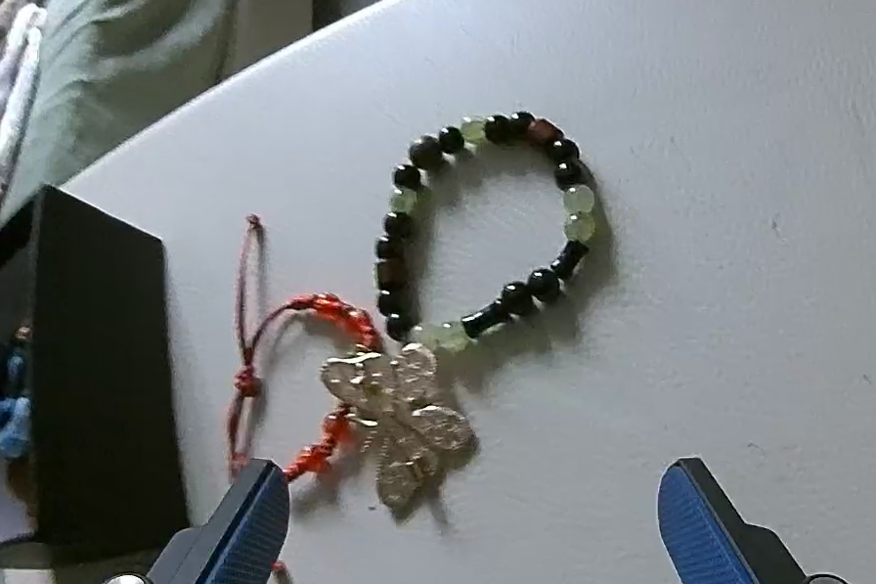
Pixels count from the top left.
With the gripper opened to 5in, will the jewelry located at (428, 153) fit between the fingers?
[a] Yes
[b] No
a
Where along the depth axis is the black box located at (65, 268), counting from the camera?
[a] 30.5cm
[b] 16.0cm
b
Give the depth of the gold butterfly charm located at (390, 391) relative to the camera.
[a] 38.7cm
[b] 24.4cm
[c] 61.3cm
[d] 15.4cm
d
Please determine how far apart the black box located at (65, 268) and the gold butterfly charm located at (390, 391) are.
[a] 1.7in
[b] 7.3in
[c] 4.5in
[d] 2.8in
c
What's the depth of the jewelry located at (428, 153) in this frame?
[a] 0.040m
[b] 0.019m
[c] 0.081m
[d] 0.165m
d
